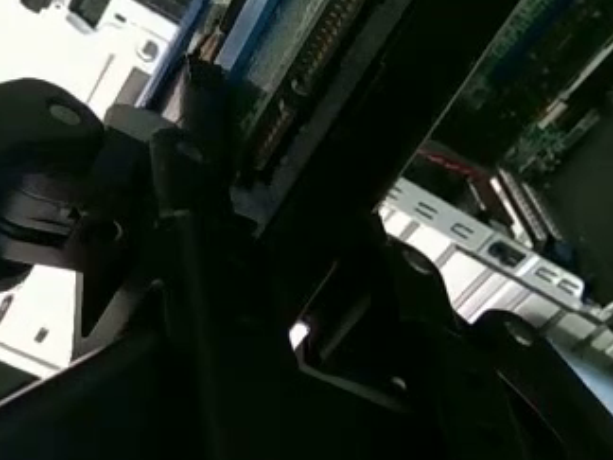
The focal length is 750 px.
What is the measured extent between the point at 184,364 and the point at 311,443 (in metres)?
0.01

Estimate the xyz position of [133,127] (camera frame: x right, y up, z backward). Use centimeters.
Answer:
(-2.8, 1.6, -11.8)

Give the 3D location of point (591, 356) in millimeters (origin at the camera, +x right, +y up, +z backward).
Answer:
(240, -107, -677)

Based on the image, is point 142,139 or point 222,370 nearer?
point 222,370

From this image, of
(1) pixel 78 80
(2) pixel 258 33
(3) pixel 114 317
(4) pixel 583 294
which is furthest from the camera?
(1) pixel 78 80

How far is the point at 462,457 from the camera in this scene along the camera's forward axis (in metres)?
0.08

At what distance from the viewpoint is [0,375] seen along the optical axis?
172.2 centimetres

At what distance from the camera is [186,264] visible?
88mm

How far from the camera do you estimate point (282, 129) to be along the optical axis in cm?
11.8

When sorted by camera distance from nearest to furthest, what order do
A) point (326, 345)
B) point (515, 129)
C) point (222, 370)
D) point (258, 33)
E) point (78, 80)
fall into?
point (222, 370), point (326, 345), point (258, 33), point (515, 129), point (78, 80)

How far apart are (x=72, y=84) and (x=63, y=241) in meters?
0.43

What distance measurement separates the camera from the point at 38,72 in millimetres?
496

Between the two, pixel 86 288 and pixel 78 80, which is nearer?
pixel 86 288

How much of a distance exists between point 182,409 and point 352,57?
0.06m

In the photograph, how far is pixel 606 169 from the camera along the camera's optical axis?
1.614ft

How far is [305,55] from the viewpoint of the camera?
117mm

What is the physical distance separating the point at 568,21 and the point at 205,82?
36.4 centimetres

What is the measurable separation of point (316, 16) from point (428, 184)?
25.8 centimetres

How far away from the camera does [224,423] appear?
2.77 inches

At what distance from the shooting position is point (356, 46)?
0.364 feet

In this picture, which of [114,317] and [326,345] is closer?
[114,317]

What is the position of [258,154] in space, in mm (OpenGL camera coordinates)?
(-8, 12, -122)
